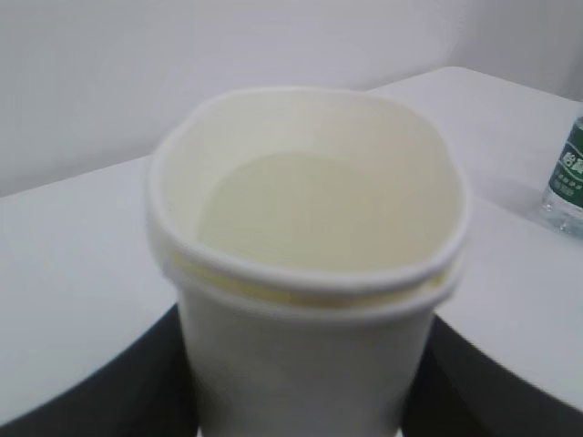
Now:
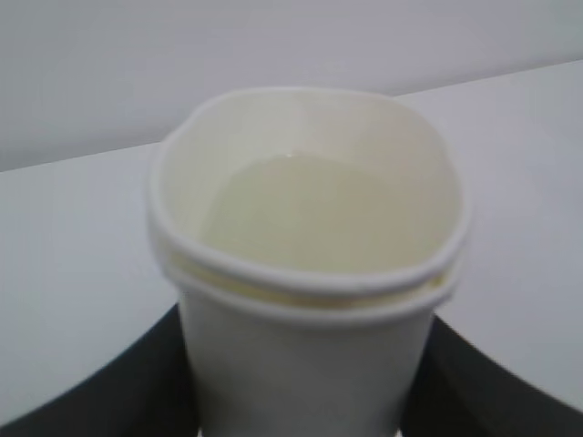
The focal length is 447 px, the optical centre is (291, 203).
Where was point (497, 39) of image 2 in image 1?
[344, 60]
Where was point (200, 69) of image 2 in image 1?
[17, 113]
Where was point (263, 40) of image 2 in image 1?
[93, 76]
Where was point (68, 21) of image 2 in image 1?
out of view
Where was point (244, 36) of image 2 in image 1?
[68, 73]
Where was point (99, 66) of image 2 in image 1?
out of view
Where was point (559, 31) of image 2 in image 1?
[398, 49]
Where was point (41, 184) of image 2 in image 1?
out of view
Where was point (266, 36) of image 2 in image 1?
[96, 72]
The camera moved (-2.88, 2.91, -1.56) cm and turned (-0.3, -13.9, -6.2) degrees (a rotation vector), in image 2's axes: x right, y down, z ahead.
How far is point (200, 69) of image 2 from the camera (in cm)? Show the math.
In image 1: (17, 113)
Lens distortion: small
Without the rotation = (17, 113) rotated by (0.3, 13.9, 6.2) degrees = (159, 99)
Parallax in x = 159 − 200 = -41 px
Pixels from centre = 159 − 291 = -132 px
Depth = (focal length × move right − pixels from centre × move ahead) / parallax = (447 × (-2.88) − (-132) × (-1.56)) / (-41) = (-1287.36 − 205.92) / (-41) = -1493.28 / (-41) = 36.4 cm
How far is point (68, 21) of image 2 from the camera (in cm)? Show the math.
In image 1: out of view, so can't triangulate
Depth by eye ≈ 30.9 cm
